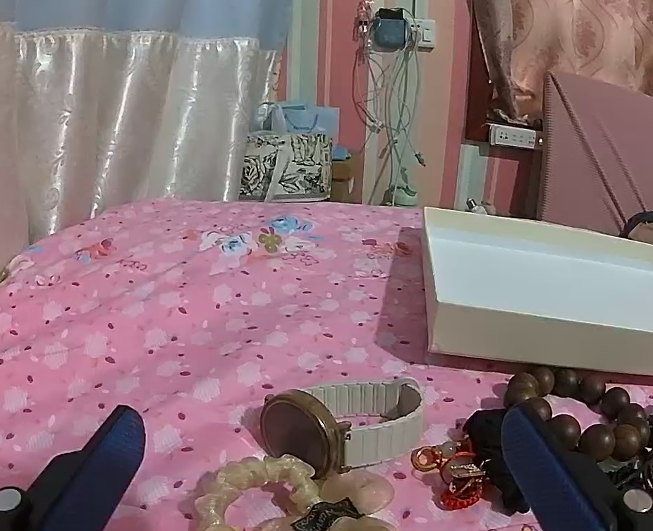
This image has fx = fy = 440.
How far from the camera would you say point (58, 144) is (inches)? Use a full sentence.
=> The distance from the camera to point (58, 144) comes out to 16.2 inches.
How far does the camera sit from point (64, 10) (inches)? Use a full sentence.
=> The distance from the camera to point (64, 10) comes out to 13.2 inches.
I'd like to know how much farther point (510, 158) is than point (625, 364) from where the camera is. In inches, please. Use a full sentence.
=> The depth gap between point (625, 364) and the farther point (510, 158) is 39.2 inches.
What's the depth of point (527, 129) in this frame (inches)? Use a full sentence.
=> Point (527, 129) appears at a camera distance of 45.2 inches.
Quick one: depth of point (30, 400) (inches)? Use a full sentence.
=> Relative to the camera, point (30, 400) sits at a depth of 7.7 inches.
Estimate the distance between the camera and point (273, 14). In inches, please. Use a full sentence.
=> Point (273, 14) is at a depth of 42.9 inches.
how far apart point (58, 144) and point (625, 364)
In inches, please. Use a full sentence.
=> Between point (58, 144) and point (625, 364), the distance is 22.2 inches.
